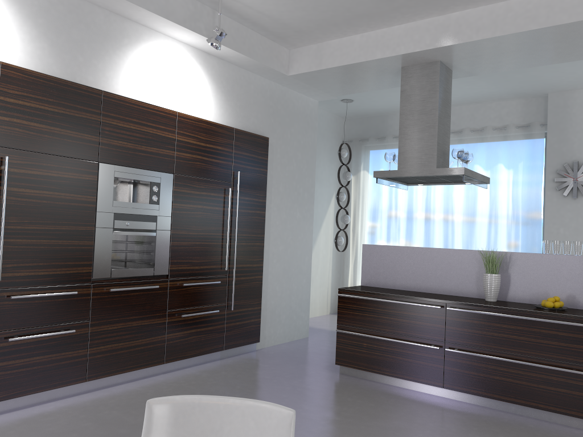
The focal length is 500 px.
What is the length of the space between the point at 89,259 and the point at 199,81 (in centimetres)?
213

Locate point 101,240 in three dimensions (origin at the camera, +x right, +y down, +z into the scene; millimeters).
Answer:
(-1578, 182, 4197)

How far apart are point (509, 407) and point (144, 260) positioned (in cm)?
334

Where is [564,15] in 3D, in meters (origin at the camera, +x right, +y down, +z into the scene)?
(2.24, -1.67, 4.15)

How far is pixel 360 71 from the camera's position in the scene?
5.57m

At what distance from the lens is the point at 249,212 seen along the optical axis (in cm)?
569

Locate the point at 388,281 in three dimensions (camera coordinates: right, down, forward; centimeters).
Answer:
(101, 66, 526)

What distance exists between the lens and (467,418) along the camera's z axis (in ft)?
12.9

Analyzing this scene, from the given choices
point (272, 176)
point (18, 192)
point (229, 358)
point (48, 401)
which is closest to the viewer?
point (18, 192)

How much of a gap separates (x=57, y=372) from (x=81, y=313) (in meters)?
0.47

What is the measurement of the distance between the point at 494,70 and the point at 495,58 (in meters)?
0.35

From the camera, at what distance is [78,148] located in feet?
13.2

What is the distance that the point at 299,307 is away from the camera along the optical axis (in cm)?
660

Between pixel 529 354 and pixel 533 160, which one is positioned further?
pixel 533 160

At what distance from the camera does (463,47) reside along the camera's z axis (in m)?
4.75

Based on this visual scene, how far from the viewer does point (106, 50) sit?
4.27m

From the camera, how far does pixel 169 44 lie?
15.8 ft

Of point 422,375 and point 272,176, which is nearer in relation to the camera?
point 422,375

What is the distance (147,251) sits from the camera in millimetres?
4575

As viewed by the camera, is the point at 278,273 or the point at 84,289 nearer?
the point at 84,289

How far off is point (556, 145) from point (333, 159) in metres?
3.48

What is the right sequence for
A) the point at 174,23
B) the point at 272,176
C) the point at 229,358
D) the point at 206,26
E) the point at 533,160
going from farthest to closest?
the point at 533,160 → the point at 272,176 → the point at 229,358 → the point at 206,26 → the point at 174,23

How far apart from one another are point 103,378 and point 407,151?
3.62 metres
